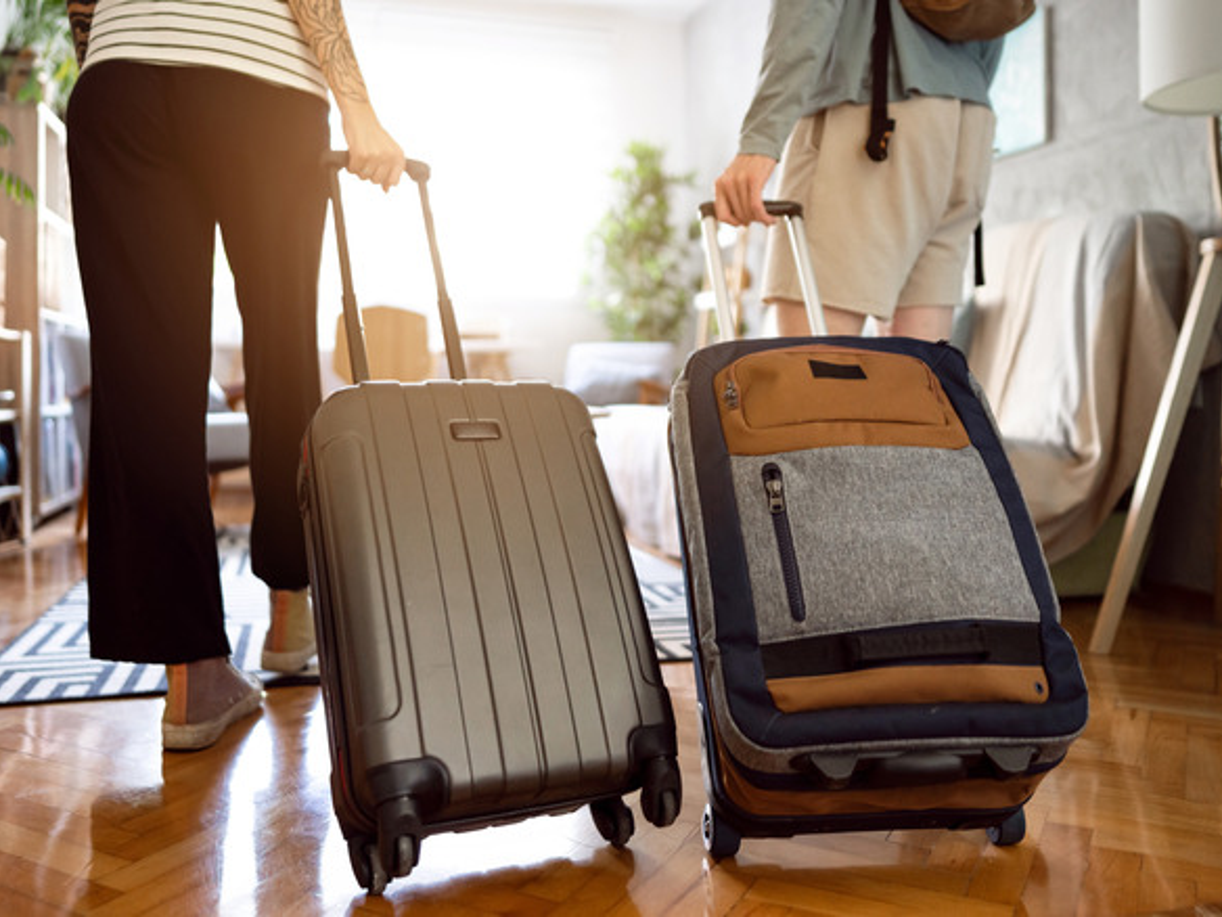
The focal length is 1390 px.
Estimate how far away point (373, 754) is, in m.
1.721
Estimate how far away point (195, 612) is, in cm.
221.5
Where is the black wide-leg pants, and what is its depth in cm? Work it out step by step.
Position in the image: (162, 333)
Edges: (174, 660), (204, 70)
Span in pixels = √((204 - 174)² + (660 - 70)²) = 591 px
True span ≈ 92.5 cm
Depth = focal length · true span / span in pixels = 1390 · 92.5 / 591 = 217.6 cm
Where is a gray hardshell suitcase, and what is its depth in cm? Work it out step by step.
Position in the image: (476, 610)
Edges: (337, 158), (519, 817)
Span in pixels = √((519 - 337)² + (817 - 158)²) = 684 px
True span ≈ 90.0 cm
Depth = focal length · true span / span in pixels = 1390 · 90.0 / 684 = 182.9 cm
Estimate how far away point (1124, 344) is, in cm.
344.7
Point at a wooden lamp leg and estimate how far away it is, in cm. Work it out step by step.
Position in the image: (1162, 442)
Edges: (1099, 652), (1220, 254)
Span in pixels = √((1220 - 1099)² + (652 - 254)²) = 416 px
True span ≈ 86.8 cm
Depth = focal length · true span / span in pixels = 1390 · 86.8 / 416 = 290.0 cm
